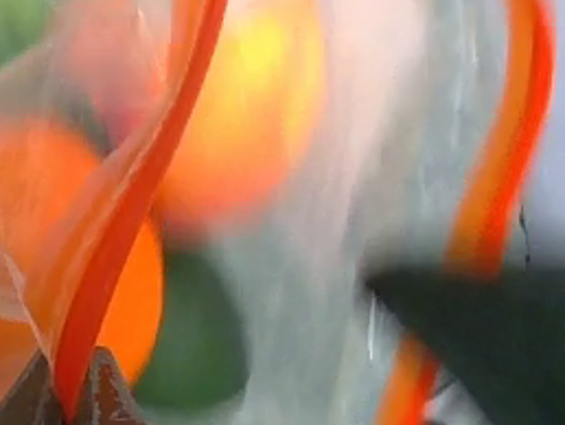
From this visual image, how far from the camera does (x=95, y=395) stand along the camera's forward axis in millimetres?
111

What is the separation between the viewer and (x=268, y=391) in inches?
19.96

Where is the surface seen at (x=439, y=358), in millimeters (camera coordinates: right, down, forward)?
(32, 31, 189)

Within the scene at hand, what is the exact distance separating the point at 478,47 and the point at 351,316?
0.221 meters

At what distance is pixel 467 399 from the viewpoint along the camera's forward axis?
0.187 meters

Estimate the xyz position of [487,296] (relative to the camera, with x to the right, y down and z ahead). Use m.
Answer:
(0.040, 0.017, 0.180)

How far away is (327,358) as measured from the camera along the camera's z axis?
542mm

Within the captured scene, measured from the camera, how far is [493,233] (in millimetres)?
182

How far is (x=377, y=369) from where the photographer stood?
0.577 meters

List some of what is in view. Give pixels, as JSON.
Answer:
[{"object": "orange-red zipper", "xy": [141, 145]}]

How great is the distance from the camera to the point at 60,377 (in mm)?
119

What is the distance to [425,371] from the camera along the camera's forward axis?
19.3cm
